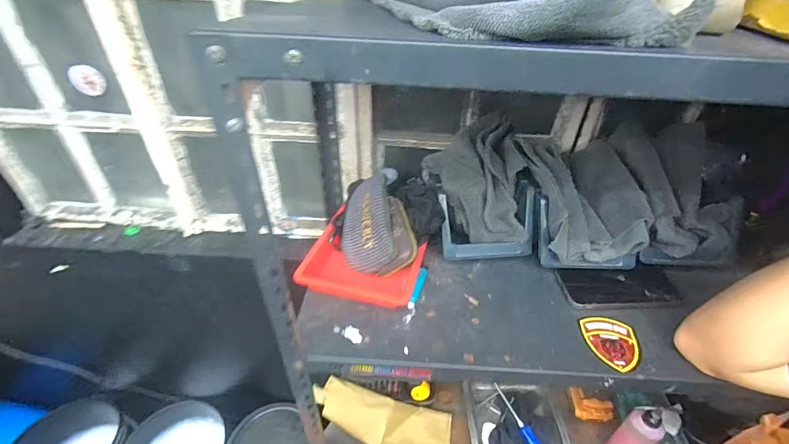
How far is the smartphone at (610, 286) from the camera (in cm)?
54.9
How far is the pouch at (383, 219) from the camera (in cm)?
58.0
